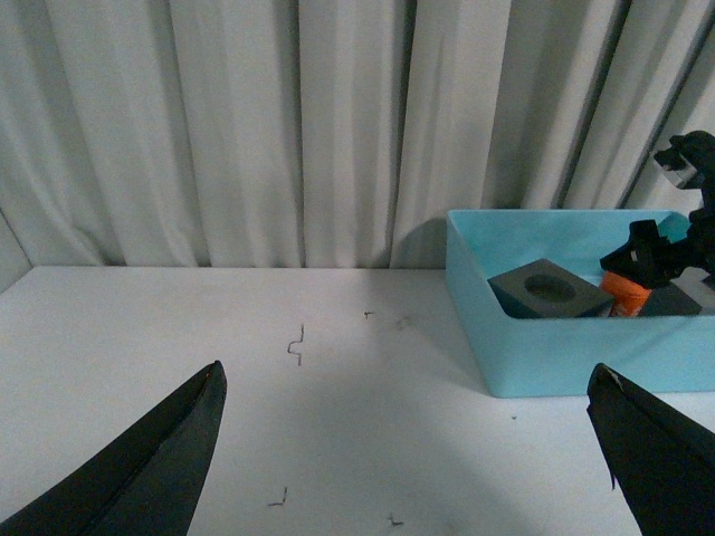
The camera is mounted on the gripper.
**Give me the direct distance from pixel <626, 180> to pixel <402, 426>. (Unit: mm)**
434 mm

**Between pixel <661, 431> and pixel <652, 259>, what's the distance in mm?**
418 mm

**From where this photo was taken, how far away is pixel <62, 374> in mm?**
458 mm

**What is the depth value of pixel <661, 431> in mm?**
78 mm

